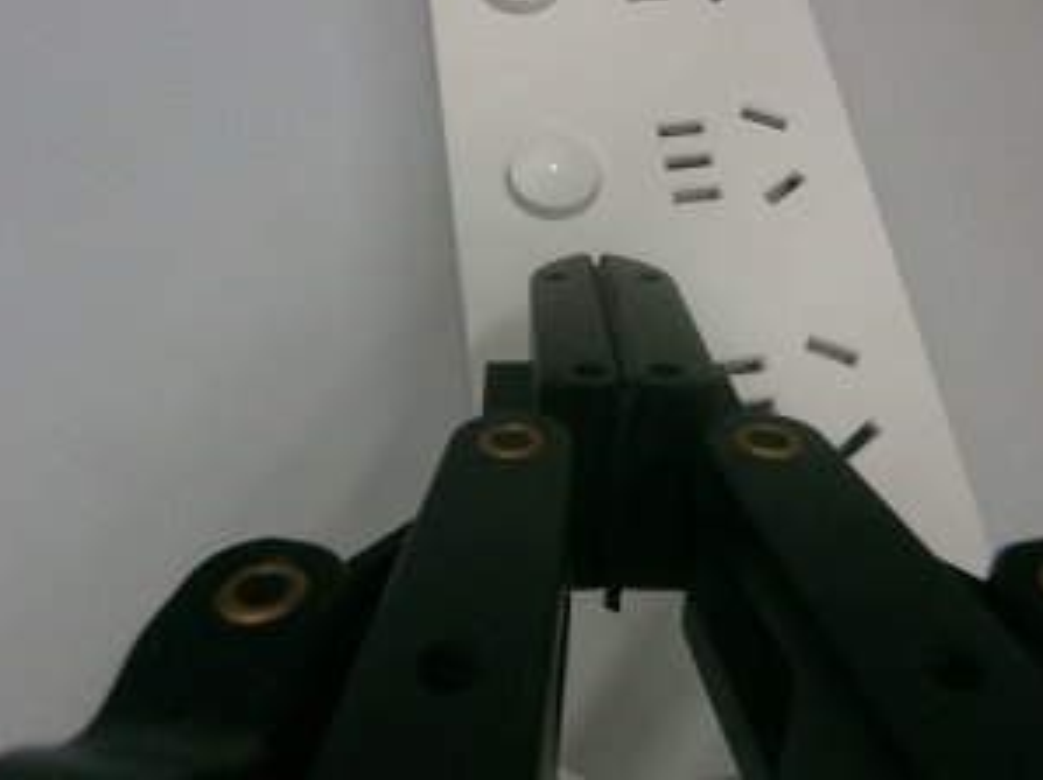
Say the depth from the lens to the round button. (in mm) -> 120 mm
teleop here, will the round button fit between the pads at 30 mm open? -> yes
